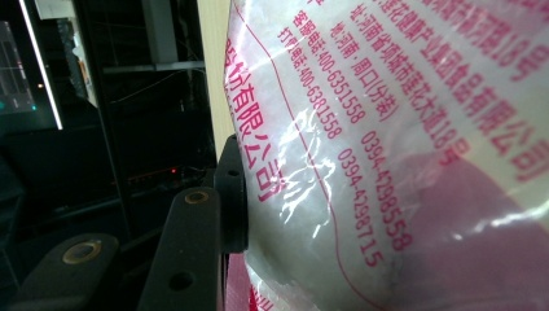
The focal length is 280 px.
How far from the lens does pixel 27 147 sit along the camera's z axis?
1.436 m

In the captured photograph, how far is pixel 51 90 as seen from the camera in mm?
1394

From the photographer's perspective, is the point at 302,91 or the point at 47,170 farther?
the point at 47,170

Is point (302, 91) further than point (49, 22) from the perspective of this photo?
No

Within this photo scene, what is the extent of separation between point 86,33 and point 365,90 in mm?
1189

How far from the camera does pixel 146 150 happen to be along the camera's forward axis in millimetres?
1816

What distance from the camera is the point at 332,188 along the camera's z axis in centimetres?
6.1

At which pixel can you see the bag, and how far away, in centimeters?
(389, 161), 5.7 centimeters

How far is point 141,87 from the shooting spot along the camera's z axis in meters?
1.752

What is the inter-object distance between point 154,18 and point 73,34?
1.529 feet

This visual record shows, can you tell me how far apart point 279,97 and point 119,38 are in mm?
1940

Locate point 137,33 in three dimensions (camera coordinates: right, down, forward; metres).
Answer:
(-0.827, -0.745, 1.695)

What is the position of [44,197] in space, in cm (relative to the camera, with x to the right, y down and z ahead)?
(-138.6, 25.3, 168.3)

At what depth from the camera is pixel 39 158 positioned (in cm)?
150.6

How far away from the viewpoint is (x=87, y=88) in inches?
48.20

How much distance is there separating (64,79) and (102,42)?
0.317 meters

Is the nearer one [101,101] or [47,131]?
[101,101]

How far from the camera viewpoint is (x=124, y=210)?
1176mm
